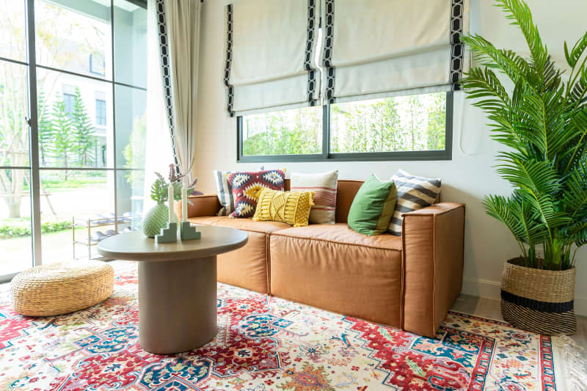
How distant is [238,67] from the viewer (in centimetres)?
351

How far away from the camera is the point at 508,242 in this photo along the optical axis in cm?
230

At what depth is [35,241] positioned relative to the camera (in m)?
2.79

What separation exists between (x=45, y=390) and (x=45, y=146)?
216 centimetres

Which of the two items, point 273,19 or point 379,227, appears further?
point 273,19

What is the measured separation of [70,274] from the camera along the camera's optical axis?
203 centimetres

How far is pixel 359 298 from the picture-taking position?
196 cm

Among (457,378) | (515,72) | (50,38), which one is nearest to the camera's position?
(457,378)

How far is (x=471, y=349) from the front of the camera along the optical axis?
1.65m

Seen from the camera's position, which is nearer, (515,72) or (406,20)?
(515,72)

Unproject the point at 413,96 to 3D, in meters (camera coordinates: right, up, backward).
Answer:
(0.94, 0.78, -2.70)

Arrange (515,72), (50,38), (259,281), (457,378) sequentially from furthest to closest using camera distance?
1. (50,38)
2. (259,281)
3. (515,72)
4. (457,378)

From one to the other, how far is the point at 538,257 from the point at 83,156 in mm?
3600

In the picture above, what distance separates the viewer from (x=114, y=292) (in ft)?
7.80

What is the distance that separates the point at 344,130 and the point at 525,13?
1.50 metres

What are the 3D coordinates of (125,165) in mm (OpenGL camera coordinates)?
(-1628, 292, -3348)

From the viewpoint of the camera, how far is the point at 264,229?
7.81ft

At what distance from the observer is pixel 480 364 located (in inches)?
59.9

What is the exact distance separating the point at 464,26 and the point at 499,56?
605mm

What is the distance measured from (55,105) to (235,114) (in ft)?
5.15

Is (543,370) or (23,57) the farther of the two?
(23,57)

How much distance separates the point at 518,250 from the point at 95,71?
3689 mm

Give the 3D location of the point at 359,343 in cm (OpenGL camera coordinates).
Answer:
(33, -73, -171)
